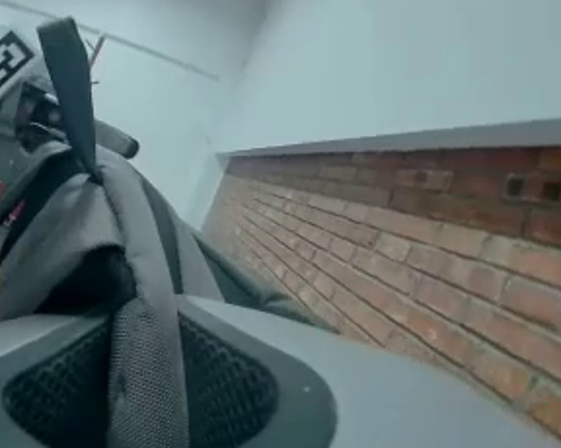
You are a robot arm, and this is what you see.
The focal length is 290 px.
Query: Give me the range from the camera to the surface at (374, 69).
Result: Approx. 0.814 meters
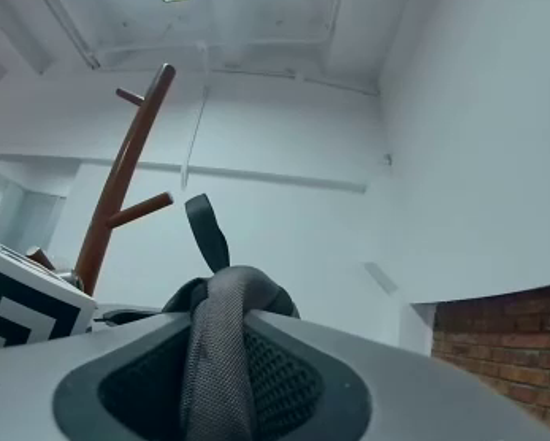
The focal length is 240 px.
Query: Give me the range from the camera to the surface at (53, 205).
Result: Approx. 3.173 meters
